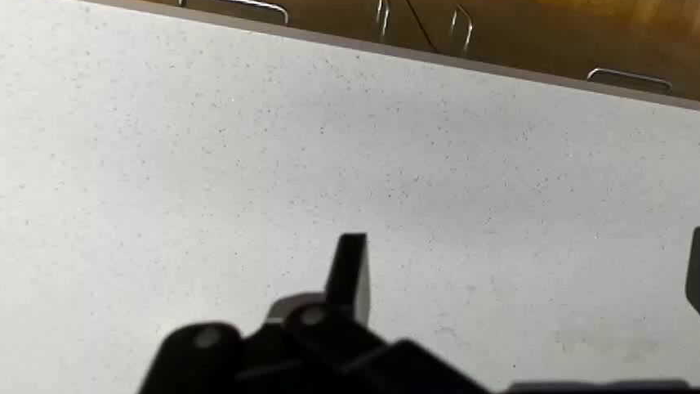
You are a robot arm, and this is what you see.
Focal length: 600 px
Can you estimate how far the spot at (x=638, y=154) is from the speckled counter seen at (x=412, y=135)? 0.227 m
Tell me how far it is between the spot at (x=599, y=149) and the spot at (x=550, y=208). 0.076 m
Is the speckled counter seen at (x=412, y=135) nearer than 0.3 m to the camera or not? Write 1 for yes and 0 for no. 0
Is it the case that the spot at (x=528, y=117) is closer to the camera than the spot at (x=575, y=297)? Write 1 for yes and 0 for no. 1
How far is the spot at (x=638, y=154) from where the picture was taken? 0.559 m
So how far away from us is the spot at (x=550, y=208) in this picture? 0.584 m
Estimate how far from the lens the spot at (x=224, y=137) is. 0.542 m
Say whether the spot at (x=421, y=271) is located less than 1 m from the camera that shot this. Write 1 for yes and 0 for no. 1
